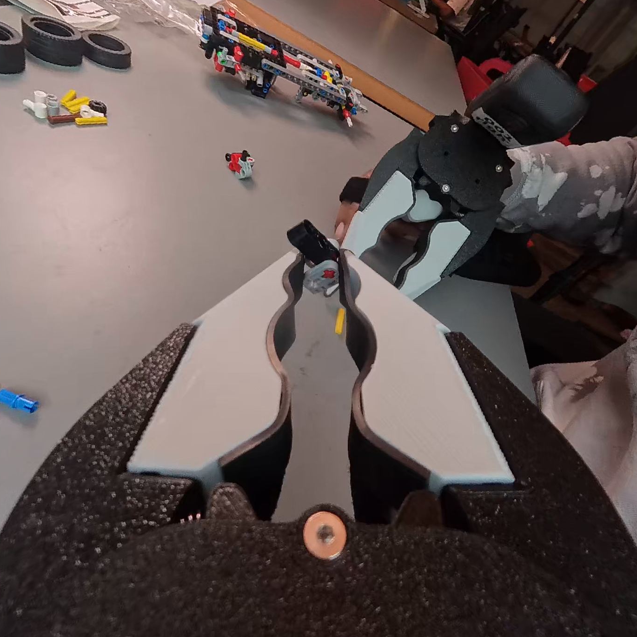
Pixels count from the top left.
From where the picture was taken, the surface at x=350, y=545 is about 53 millimeters away.
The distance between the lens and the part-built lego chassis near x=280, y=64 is 421 millimeters.
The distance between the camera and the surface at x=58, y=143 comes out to 261 millimeters.
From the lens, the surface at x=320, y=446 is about 208 millimeters away.
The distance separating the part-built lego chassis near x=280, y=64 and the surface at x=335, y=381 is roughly 388 millimeters.
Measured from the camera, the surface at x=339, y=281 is 133 millimeters away.
